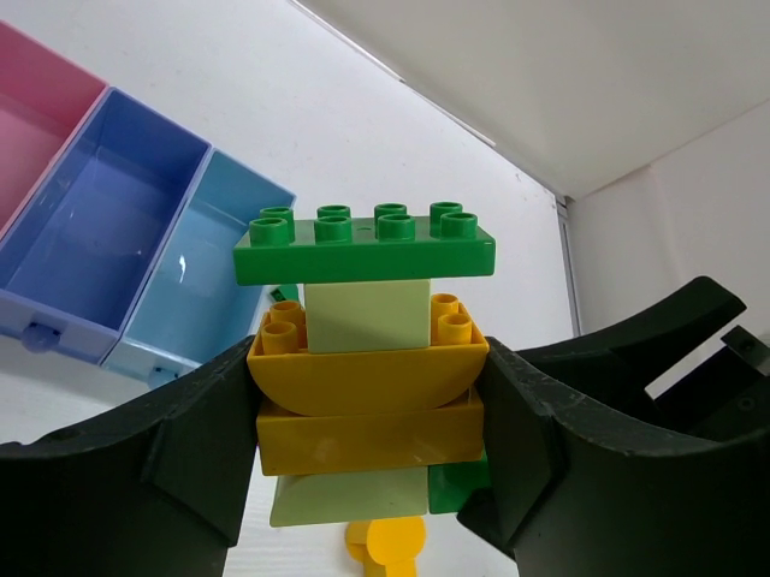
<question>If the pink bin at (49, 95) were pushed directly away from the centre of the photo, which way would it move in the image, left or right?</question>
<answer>Left</answer>
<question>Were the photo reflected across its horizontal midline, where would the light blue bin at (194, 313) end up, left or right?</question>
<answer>Left</answer>
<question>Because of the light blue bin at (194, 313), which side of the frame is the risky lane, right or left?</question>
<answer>Left</answer>
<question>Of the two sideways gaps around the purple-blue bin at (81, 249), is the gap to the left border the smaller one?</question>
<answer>Yes</answer>
